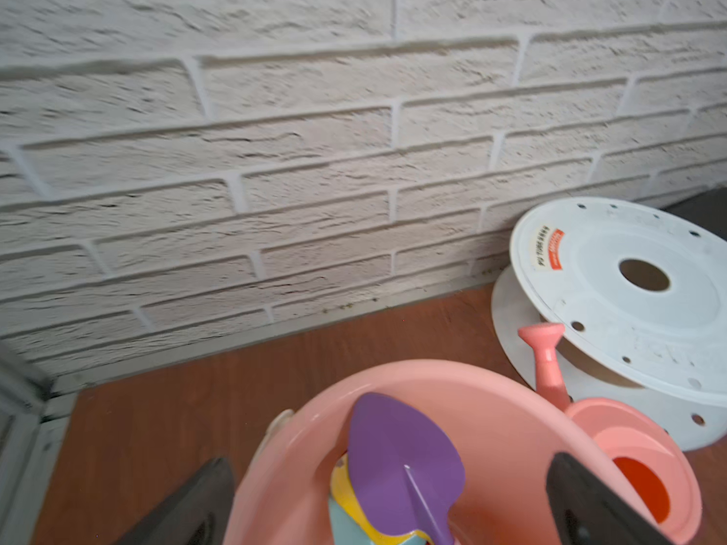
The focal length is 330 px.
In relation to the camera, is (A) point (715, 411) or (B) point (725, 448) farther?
(A) point (715, 411)

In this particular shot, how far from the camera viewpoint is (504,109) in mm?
358

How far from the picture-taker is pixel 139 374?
1.431 feet

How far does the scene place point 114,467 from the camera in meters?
0.36

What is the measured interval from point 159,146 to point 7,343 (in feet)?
0.97

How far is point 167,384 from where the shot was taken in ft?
1.35

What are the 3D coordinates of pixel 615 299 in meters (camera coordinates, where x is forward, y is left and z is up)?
(0.337, -0.278, -0.029)

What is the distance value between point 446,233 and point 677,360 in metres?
0.28

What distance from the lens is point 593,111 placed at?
0.39 metres

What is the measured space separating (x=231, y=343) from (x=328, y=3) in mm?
380

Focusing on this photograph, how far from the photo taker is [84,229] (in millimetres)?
338

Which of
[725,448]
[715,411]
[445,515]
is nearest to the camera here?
[445,515]

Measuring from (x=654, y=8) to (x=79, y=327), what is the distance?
711 millimetres

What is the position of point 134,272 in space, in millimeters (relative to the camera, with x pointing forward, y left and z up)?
(381, 245, -1)

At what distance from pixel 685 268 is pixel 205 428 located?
0.58 m

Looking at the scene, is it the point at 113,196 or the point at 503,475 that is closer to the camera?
the point at 503,475

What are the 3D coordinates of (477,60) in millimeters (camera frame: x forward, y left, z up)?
(318, -113, 193)

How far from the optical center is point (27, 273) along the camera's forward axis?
353 millimetres

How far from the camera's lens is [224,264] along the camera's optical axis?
0.40 m

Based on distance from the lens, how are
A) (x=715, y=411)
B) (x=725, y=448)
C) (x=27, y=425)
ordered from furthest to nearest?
1. (x=27, y=425)
2. (x=715, y=411)
3. (x=725, y=448)

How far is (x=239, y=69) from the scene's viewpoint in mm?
281

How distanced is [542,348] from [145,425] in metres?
0.43

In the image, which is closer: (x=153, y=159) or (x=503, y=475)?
(x=503, y=475)
